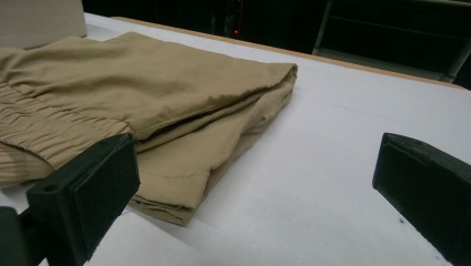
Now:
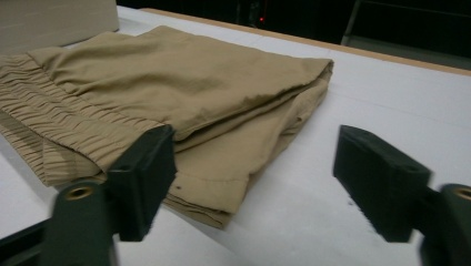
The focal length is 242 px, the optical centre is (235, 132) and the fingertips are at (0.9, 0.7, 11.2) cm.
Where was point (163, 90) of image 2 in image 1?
[128, 92]
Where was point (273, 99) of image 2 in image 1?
[239, 100]
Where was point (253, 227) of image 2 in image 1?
[215, 222]
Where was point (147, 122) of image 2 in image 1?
[107, 121]
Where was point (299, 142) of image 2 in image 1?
[264, 141]
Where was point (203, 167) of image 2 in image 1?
[166, 166]
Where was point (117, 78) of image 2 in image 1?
[78, 79]
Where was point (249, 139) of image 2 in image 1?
[213, 137]
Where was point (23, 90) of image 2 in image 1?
out of view
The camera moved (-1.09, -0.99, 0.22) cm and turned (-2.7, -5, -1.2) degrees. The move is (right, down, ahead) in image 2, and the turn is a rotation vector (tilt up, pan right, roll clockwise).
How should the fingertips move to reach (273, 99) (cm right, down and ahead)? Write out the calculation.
Match in image 1: (239, 100)
Lens distortion: small
Without the rotation = (239, 100) rotated by (2.7, 5, 1.2) degrees = (261, 88)
Parallax in x = 261 - 273 = -12 px
Pixels from centre = 261 - 235 = 26 px
Depth = (focal length · move right - pixels from centre · move ahead) / parallax = (242 · (-1.09) - 26 · 0.22) / (-12) = (-263.78 - 5.72) / (-12) = -269.5 / (-12) = 22.5 cm
Right of the camera = (x - centre x) · depth / focal length = (273 - 235) · 22.5 / 242 = 3.5 cm
Down from the camera = (y - centre y) · depth / focal length = (99 - 132) · 22.5 / 242 = -3.1 cm
Offset = (right, down, depth) - fingertips = (3.5, -3.1, 22.5) - (0.9, 0.7, 11.2) = (2.6, -3.8, 11.3) cm
Between the fingers? no
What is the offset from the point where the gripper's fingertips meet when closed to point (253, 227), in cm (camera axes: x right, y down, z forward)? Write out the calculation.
Match in image 1: (215, 222)
Lens distortion: small
Without the rotation = (215, 222) rotated by (2.7, 5, 1.2) degrees = (235, 209)
Parallax in x = 235 - 253 = -18 px
Pixels from centre = 235 - 235 = 0 px
Depth = (focal length · move right - pixels from centre · move ahead) / parallax = (242 · (-1.09) - 0 · 0.22) / (-18) = (-263.78 - 0) / (-18) = -263.78 / (-18) = 14.7 cm
Right of the camera = (x - centre x) · depth / focal length = (253 - 235) · 14.7 / 242 = 1.1 cm
Down from the camera = (y - centre y) · depth / focal length = (227 - 132) · 14.7 / 242 = 5.8 cm
Offset = (right, down, depth) - fingertips = (1.1, 5.8, 14.7) - (0.9, 0.7, 11.2) = (0.2, 5.1, 3.5) cm
Between the fingers? no
